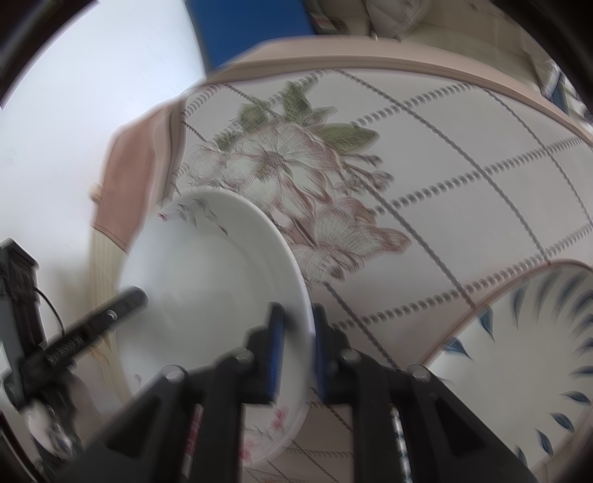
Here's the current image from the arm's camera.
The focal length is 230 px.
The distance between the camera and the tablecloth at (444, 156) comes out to 10.0 centimetres.
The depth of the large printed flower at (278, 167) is 14.9 centimetres.
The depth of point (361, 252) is 12.4 centimetres.
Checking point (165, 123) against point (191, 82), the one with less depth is point (165, 123).
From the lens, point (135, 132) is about 27.2 centimetres away.
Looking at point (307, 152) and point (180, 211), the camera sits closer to point (307, 152).
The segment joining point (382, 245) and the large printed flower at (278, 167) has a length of 8.6 centimetres.
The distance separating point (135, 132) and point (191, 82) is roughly 33.9 centimetres.
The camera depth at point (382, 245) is 11.9 centimetres.
